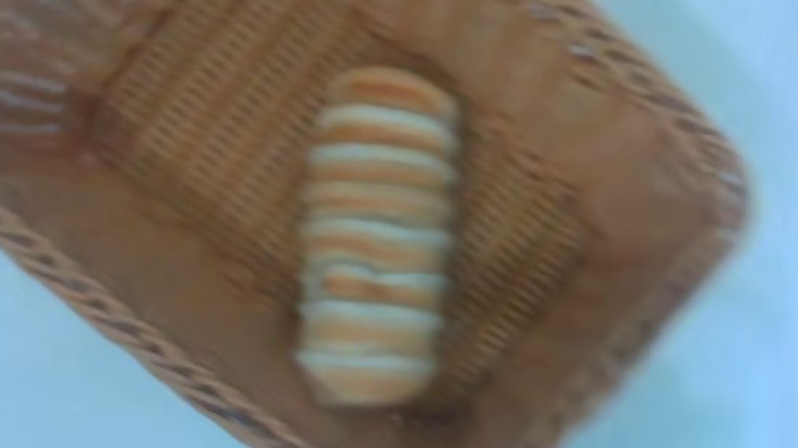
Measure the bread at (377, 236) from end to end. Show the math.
Real size ≈ 14.0 cm
Opposite edges: (369, 405), (385, 69)
Size in the image = √((385 − 369)² + (405 − 69)²) = 336 px
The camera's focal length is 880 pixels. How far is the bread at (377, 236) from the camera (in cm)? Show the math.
Distance from the camera = focal length × real size ÷ size in the image = 880 × 14.0 ÷ 336 = 36.7 cm
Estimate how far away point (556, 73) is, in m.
0.352
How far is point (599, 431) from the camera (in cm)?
42.3
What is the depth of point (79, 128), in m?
0.395
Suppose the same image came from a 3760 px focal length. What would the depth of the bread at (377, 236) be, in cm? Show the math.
Distance from the camera = focal length × real size ÷ size in the image = 3760 × 14.0 ÷ 336 = 156.7 cm
